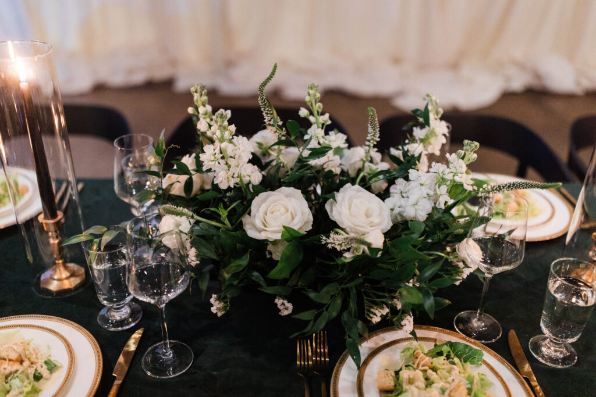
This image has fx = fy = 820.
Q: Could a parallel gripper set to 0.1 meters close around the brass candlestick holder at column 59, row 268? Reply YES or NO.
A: YES.
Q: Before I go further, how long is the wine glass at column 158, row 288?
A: Approx. 0.211 meters.
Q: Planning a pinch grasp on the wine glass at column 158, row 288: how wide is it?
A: Approx. 0.073 meters.
